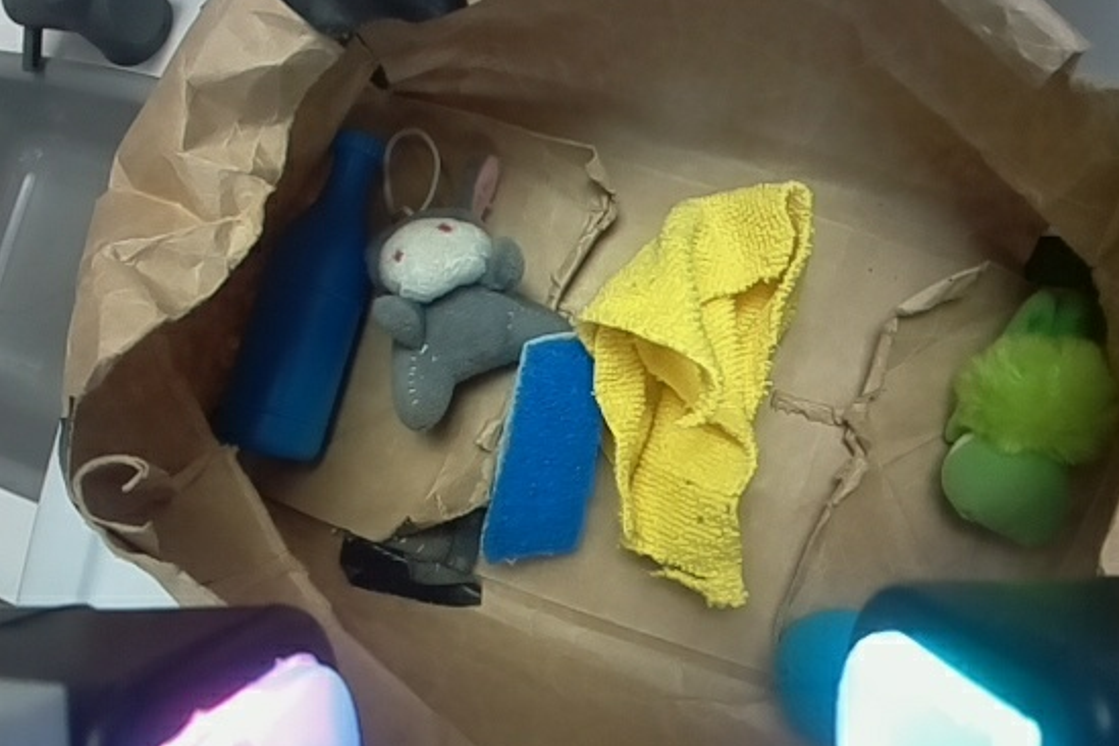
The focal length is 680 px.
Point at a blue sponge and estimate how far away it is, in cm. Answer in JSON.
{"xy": [549, 449], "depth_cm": 19.8}
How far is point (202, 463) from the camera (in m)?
0.158
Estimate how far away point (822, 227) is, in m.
0.231
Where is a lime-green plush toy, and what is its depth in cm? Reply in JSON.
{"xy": [1028, 420], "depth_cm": 18.8}
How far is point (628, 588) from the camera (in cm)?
22.5
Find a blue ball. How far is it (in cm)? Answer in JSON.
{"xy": [812, 661], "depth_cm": 18.2}
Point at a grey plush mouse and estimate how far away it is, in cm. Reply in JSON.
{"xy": [441, 308], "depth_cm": 20.1}
